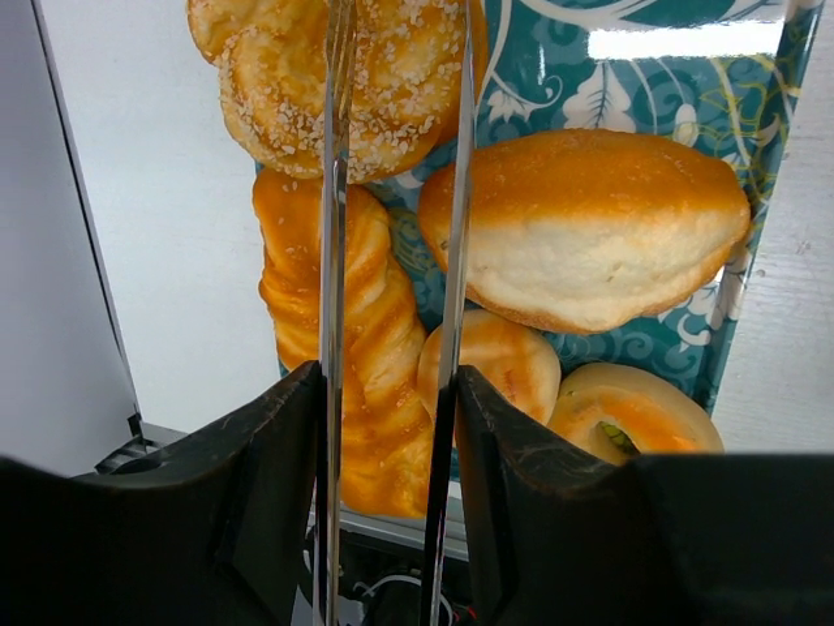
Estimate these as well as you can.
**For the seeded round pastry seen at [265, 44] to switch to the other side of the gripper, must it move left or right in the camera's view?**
right

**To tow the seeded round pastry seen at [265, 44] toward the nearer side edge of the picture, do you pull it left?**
yes

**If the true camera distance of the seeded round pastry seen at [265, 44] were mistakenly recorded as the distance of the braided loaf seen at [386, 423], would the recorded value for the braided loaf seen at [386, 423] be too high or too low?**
too low

